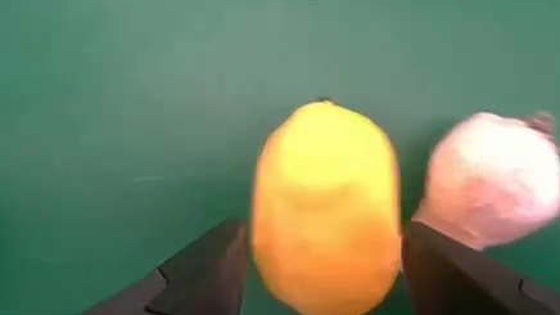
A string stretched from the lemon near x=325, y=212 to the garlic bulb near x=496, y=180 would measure 5.3 centimetres.
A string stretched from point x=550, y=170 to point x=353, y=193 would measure 5.9 centimetres.
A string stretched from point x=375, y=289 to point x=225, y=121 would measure 8.3 centimetres.
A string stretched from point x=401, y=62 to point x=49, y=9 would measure 13.6 centimetres.
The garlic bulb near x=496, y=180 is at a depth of 11.9 centimetres.
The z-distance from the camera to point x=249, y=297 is 16.1 centimetres.
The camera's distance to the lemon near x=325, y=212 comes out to 10.9 centimetres.
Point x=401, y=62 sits 15.4 centimetres from the camera.
